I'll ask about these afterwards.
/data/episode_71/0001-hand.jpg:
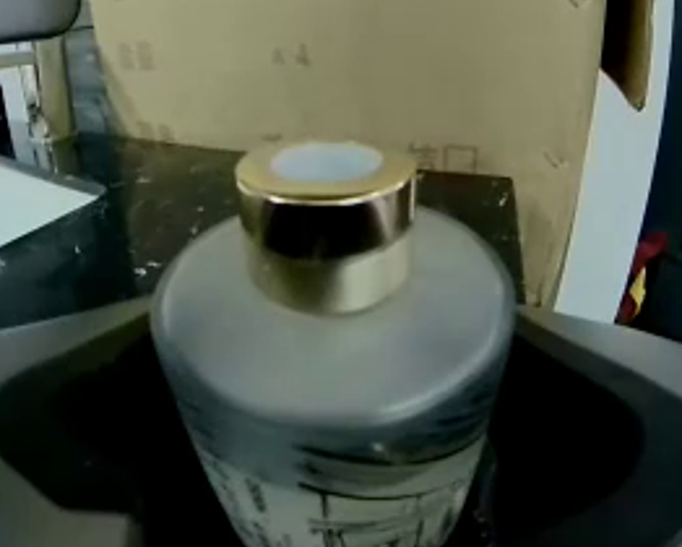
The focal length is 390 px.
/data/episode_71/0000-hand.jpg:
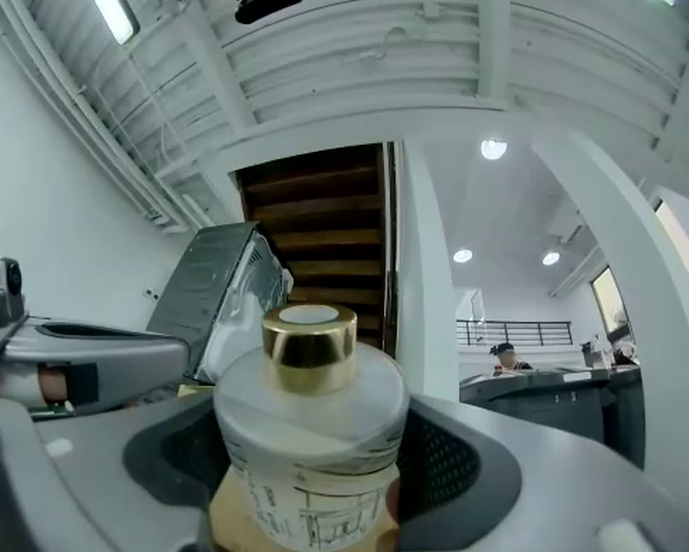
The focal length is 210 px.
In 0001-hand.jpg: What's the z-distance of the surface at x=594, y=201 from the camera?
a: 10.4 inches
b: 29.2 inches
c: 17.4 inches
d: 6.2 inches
c
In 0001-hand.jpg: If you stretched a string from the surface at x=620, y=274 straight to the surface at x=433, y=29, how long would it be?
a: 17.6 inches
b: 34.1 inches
a
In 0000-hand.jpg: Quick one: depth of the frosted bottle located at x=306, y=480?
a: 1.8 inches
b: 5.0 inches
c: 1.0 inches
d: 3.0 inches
a
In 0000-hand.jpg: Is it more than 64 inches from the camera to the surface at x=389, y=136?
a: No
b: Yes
a
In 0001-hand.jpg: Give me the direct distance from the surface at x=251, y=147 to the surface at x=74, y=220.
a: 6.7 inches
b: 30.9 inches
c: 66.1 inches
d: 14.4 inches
a
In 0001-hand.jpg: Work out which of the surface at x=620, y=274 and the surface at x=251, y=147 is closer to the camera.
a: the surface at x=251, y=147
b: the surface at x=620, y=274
a
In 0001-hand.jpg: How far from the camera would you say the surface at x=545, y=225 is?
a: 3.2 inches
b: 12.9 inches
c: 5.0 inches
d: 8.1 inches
b
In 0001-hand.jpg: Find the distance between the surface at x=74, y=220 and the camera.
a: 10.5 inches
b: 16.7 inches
a
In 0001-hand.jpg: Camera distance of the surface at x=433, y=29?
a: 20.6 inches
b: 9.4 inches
b
